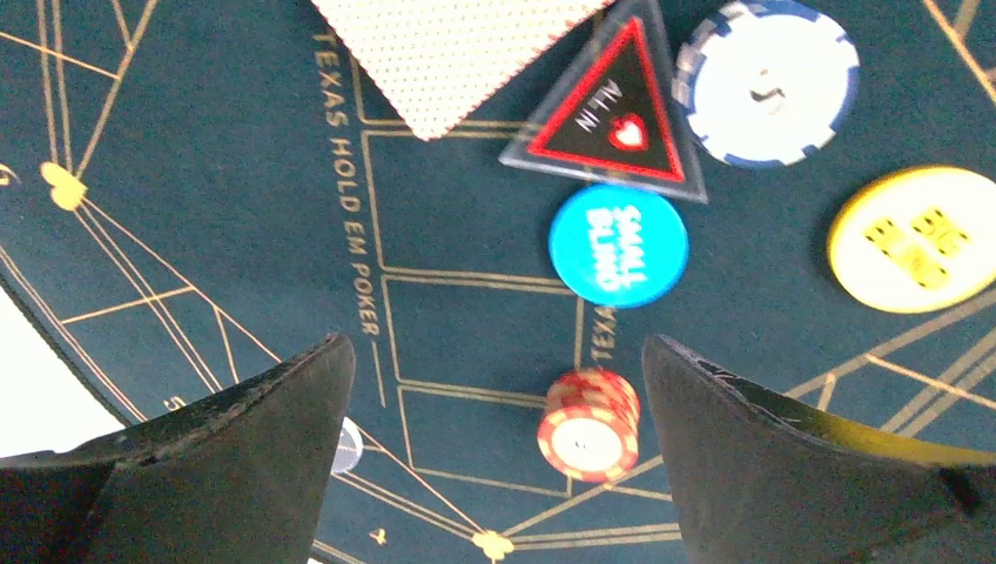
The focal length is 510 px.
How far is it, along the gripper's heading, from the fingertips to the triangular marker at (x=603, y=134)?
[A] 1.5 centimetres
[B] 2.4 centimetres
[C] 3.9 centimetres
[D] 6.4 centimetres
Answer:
D
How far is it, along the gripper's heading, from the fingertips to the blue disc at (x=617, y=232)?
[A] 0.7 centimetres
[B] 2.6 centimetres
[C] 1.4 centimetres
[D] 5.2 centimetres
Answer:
D
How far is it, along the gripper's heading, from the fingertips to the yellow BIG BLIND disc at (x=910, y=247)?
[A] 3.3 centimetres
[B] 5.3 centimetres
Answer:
A
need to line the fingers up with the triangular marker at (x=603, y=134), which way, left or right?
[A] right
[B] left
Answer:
A
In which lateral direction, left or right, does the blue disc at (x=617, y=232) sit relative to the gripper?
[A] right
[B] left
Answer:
A
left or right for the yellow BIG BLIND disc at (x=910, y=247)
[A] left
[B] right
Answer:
B
